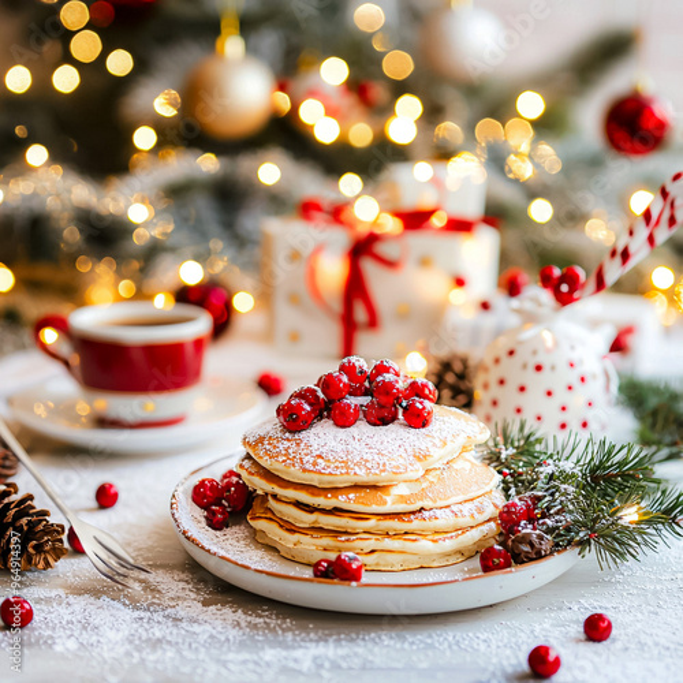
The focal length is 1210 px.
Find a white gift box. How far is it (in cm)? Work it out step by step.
Pixel: (385, 283)
Endpoints: (271, 294), (497, 269)
Span in the image = sqrt((497 - 271)^2 + (294 - 269)^2) = 227 px
Physical span: about 16.8 cm
Distance = focal length * physical span / span in the image = 1210 * 16.8 / 227 = 89.6 cm
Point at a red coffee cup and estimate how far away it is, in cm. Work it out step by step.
Pixel: (131, 358)
Endpoints: (36, 338), (201, 373)
Span in the image = sqrt((201 - 36)^2 + (373 - 338)^2) = 169 px
Physical span: about 9.8 cm
Distance = focal length * physical span / span in the image = 1210 * 9.8 / 169 = 70.2 cm
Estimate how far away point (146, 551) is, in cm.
56.9
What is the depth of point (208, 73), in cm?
99.0
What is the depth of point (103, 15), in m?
1.066
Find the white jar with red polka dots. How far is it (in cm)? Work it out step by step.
Pixel: (547, 376)
Endpoints: (477, 372), (616, 381)
Span in the image = sqrt((616 - 477)^2 + (381 - 372)^2) = 139 px
Physical span: about 7.6 cm
Distance = focal length * physical span / span in the image = 1210 * 7.6 / 139 = 66.2 cm
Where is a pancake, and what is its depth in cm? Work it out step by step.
Pixel: (381, 496)
Endpoints: (247, 485), (496, 485)
Span in the image = 496 - 247 = 249 px
Physical span: about 10.9 cm
Distance = focal length * physical span / span in the image = 1210 * 10.9 / 249 = 53.0 cm
